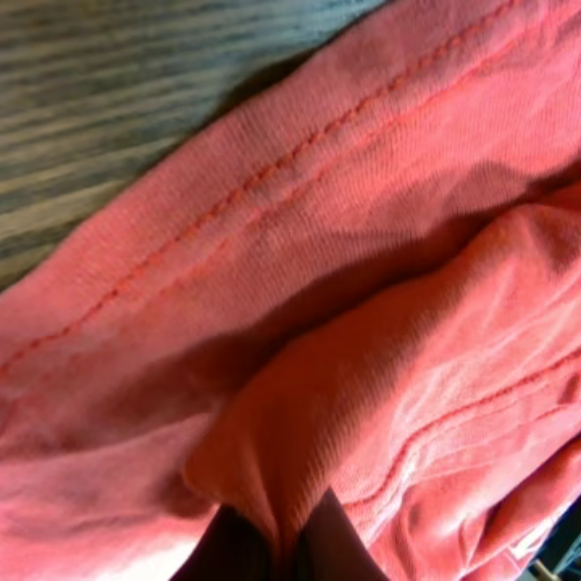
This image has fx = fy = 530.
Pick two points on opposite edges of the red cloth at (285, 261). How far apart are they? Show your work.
Physical span ≈ 6.2 cm
Opposite edges: (285, 81), (285, 549)
Apparent span = 549 − 81 = 468 px
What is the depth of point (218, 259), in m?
0.077
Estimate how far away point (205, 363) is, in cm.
8.7
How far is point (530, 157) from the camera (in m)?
0.100
